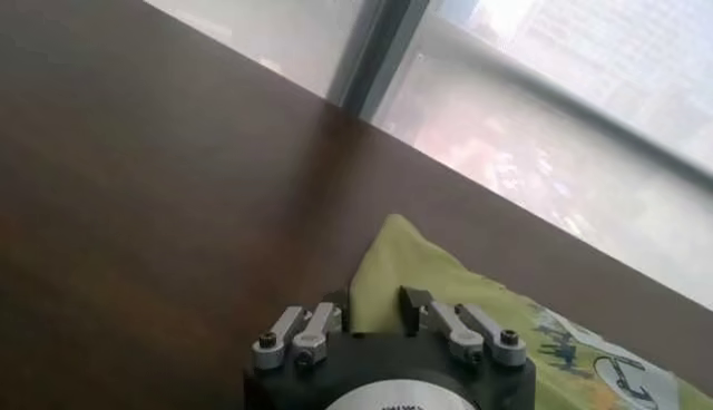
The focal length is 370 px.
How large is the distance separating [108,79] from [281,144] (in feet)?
0.55

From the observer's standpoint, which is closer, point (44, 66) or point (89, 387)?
point (89, 387)

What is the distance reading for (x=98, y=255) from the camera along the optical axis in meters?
0.19

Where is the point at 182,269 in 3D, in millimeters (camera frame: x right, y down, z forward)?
(-101, 33, 208)

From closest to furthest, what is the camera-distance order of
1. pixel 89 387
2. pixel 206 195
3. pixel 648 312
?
pixel 89 387
pixel 206 195
pixel 648 312

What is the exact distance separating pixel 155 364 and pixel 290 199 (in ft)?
0.55

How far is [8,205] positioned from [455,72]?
1.954 feet

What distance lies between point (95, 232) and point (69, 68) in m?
0.22

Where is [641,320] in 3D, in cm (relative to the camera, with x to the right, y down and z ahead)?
(30.4, 11.7, 39.2)

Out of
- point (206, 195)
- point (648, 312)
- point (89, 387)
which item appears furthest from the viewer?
point (648, 312)

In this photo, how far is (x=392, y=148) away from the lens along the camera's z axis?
0.48m

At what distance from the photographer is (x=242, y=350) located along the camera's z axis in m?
0.18

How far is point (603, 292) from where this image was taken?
0.41 m

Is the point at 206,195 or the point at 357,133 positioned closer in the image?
the point at 206,195

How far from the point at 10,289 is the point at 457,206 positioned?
382mm

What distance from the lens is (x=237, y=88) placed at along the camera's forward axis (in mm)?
437

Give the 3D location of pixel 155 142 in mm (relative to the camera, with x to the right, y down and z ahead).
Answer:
(-164, -56, 293)

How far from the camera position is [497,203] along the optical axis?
48.9 cm

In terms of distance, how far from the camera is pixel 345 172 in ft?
1.25

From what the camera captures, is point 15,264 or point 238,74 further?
point 238,74

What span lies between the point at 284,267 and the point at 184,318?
71mm

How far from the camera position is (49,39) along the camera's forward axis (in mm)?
355

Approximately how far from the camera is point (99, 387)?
14.7 centimetres
